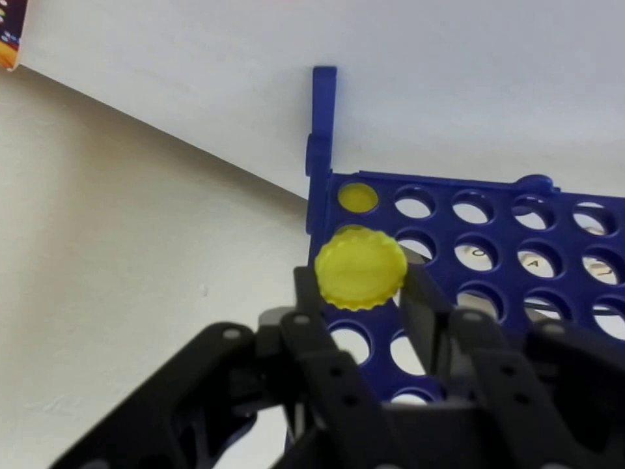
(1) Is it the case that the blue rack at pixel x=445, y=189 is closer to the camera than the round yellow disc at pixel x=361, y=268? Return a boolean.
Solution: False
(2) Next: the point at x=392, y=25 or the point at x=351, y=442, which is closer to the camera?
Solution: point at x=351, y=442
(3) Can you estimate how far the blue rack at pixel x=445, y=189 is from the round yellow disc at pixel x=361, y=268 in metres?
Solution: 0.155
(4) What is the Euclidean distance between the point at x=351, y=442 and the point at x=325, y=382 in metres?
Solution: 0.018
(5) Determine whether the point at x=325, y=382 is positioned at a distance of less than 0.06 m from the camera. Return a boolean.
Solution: False
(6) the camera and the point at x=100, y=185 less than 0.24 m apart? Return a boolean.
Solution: False
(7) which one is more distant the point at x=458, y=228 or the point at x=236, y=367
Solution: point at x=458, y=228
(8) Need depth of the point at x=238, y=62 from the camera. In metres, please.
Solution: 0.298
